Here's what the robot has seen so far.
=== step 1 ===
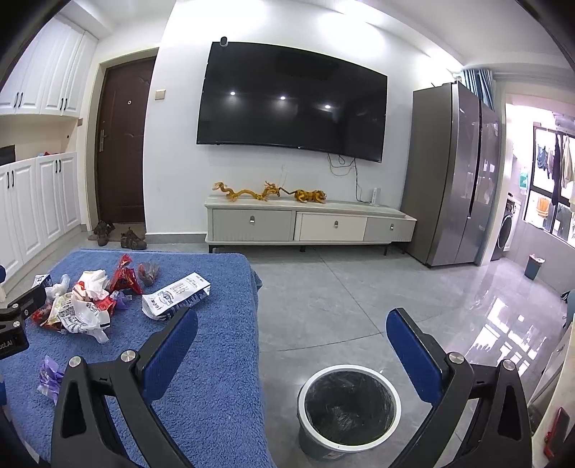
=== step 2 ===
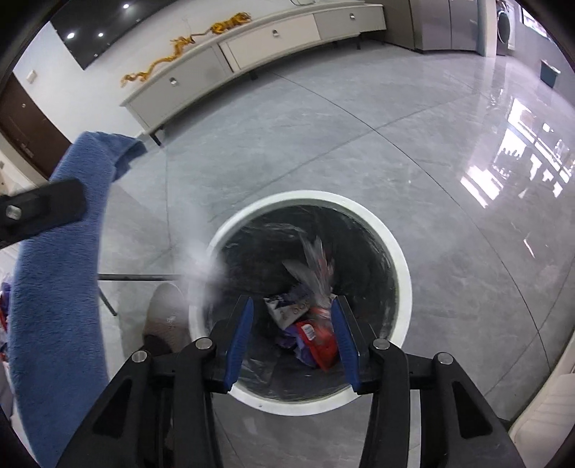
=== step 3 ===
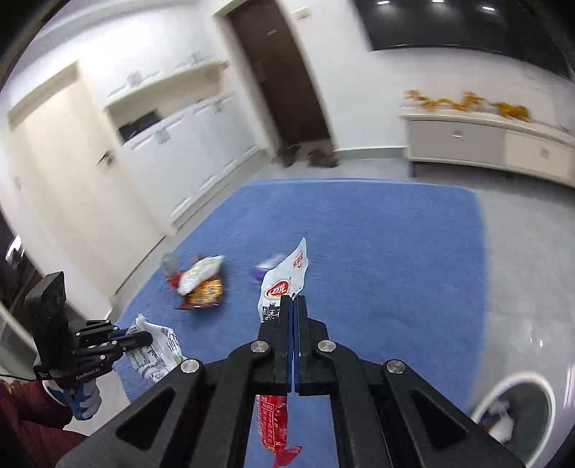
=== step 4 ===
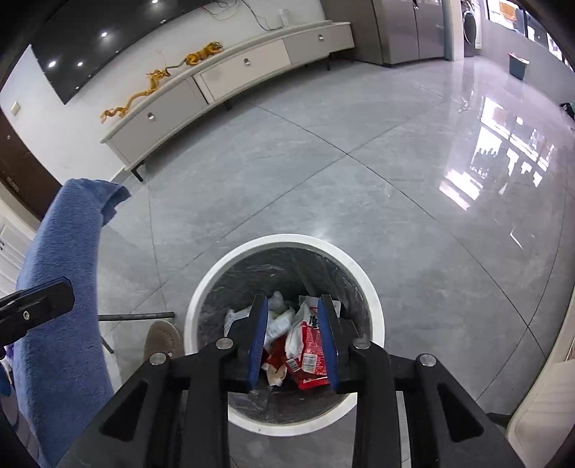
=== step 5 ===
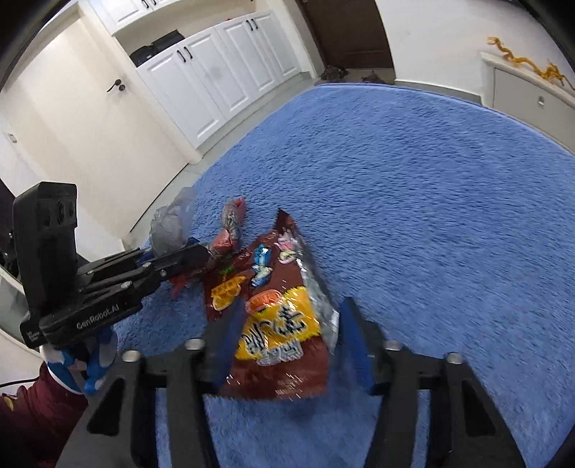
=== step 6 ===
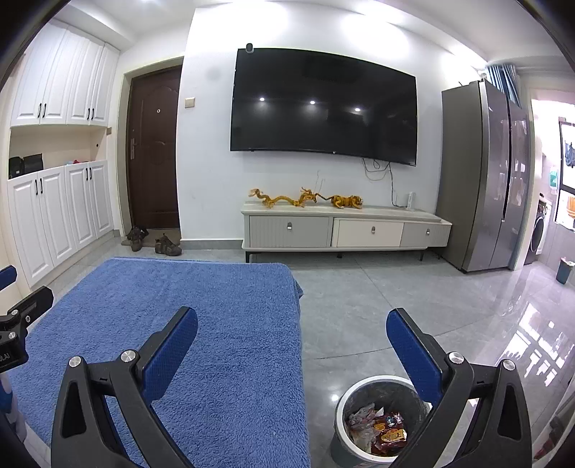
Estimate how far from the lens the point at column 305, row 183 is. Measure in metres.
1.70

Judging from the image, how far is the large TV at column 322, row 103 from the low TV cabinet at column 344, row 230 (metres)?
0.99

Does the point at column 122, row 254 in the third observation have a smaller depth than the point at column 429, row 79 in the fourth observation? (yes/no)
No

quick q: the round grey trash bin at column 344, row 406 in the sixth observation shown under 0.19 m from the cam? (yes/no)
No

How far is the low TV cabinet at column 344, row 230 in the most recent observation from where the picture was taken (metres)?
1.57

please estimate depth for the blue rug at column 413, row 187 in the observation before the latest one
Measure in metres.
0.15

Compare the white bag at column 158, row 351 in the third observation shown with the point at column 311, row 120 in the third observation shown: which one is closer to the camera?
white bag at column 158, row 351 in the third observation shown

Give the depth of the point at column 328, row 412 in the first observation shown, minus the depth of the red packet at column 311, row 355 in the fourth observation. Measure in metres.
0.19

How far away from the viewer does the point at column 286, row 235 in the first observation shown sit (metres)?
1.61

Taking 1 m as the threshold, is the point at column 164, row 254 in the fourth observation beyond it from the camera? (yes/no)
No

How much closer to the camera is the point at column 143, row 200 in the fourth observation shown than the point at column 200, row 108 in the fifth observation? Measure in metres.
0.36

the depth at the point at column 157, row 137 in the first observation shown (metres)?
1.36

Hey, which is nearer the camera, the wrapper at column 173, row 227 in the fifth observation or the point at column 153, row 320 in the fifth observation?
wrapper at column 173, row 227 in the fifth observation

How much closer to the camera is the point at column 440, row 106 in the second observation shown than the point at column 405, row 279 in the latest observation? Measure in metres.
0.83

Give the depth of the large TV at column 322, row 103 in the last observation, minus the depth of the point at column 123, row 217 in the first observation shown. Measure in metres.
-0.61

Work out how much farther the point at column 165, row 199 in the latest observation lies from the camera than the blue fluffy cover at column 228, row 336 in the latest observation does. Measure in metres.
1.88

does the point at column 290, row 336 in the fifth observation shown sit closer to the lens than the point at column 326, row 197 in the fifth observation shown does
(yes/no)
Yes

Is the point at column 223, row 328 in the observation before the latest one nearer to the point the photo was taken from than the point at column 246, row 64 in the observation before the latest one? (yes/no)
Yes

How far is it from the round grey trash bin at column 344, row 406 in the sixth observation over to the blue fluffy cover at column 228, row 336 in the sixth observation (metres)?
0.31

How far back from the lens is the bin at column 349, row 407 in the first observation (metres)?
0.50

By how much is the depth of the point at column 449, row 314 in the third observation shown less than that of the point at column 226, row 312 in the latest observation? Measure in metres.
0.21

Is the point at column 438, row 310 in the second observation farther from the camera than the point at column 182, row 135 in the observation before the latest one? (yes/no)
No

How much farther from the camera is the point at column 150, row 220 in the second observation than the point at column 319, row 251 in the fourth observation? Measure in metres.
0.50

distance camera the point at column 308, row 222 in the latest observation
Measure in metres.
1.52

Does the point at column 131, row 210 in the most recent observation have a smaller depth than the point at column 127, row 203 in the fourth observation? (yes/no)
No

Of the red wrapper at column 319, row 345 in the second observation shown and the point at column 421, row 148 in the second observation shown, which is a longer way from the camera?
point at column 421, row 148 in the second observation shown

